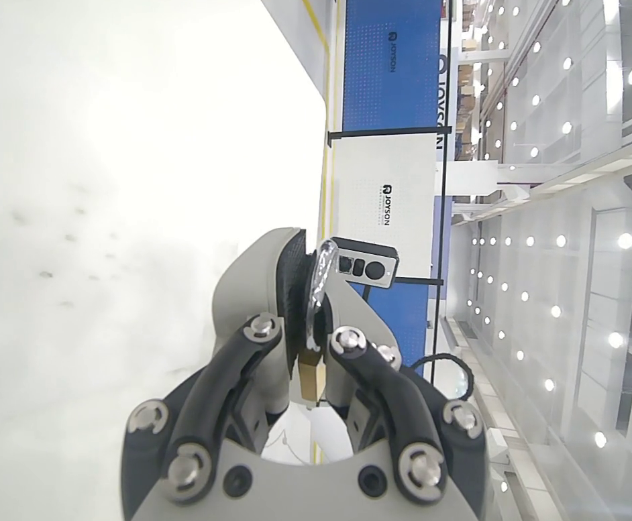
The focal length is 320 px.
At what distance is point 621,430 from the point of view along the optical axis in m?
3.56

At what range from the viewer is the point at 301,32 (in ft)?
7.54

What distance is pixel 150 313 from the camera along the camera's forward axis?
0.26 meters

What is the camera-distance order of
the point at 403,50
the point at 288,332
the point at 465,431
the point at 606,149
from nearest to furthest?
the point at 465,431 < the point at 288,332 < the point at 403,50 < the point at 606,149

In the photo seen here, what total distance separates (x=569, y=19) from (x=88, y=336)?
6.14 meters

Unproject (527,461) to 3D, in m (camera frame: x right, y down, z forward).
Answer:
(3.129, 2.986, 4.593)

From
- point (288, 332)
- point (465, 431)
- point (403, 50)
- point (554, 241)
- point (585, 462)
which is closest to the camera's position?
point (465, 431)

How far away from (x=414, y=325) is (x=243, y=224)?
9.384 ft

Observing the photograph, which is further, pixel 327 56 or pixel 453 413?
pixel 327 56

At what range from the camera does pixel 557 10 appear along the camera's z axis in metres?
4.15

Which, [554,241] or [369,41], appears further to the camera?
[554,241]

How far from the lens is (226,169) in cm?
33.8

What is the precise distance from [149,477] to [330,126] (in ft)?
11.07

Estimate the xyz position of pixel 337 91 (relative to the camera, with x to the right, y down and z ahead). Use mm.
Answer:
(205, -1637, 3080)

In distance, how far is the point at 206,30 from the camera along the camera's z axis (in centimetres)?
28.2

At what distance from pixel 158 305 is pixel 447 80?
3.28m

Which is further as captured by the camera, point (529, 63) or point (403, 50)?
point (529, 63)

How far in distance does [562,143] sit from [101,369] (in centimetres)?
572.2

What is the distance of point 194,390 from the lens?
75 millimetres

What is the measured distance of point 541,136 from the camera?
4.74 meters

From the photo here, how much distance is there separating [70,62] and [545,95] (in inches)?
240.37

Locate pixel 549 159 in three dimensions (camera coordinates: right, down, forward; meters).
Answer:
(3.411, -1.480, 4.592)

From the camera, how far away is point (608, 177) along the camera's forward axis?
3.87m
